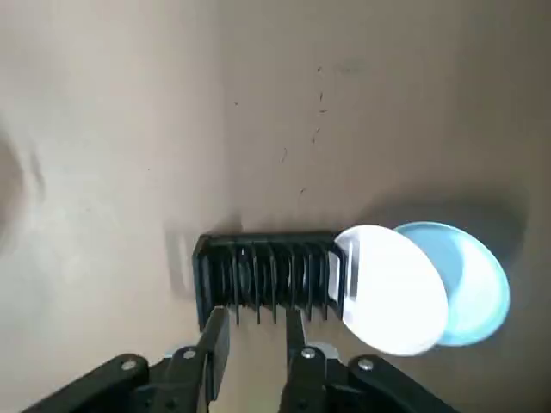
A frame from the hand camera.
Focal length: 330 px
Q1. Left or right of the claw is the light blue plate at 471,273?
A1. right

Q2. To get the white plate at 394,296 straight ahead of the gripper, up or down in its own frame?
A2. down

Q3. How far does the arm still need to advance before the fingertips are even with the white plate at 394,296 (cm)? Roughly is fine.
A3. 31

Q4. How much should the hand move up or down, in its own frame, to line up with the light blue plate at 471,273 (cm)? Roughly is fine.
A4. 7 down

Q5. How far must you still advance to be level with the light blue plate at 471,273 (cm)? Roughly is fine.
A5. 30

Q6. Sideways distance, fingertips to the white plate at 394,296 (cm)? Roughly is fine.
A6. 18 right

